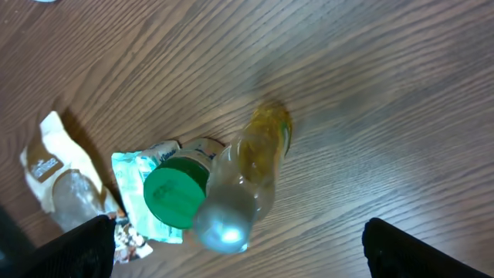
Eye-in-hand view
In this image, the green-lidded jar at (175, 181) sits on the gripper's left.
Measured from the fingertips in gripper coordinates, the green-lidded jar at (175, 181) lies 0.063 meters left, 0.058 meters down and 0.116 meters forward.
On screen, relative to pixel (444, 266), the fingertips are higher.
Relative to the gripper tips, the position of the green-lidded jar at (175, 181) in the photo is higher.
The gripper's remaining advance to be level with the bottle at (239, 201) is 0.032 meters.
